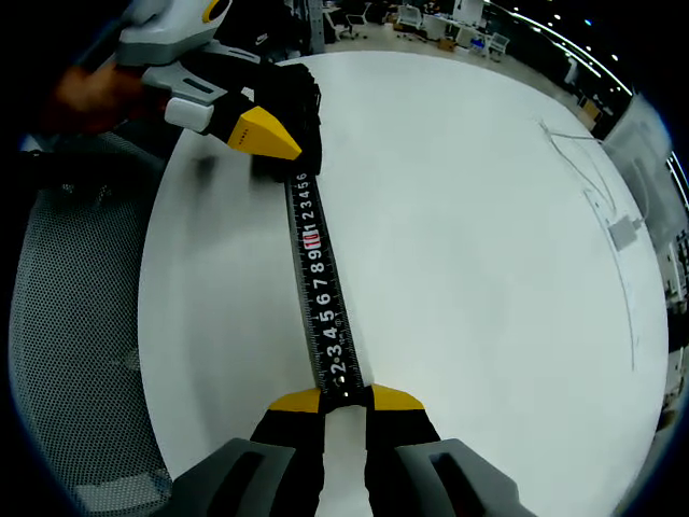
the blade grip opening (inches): 0.9
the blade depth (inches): 4.9
